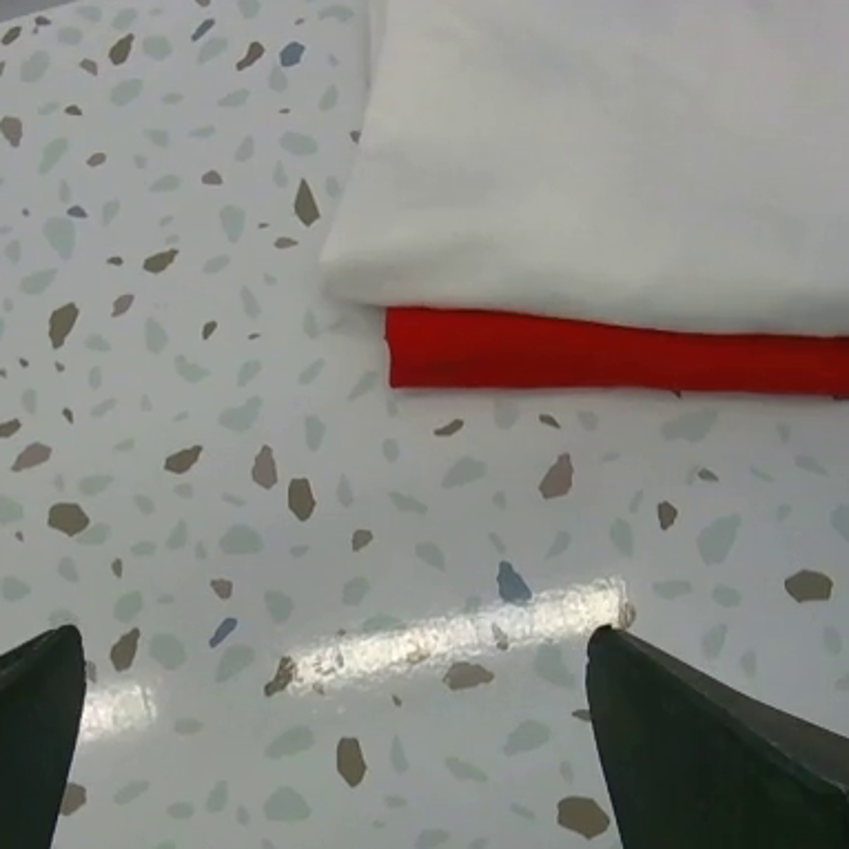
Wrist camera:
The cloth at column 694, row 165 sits 30.3 centimeters from the gripper's fingertips.
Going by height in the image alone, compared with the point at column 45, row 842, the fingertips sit higher.
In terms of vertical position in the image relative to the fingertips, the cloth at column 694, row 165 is further up.
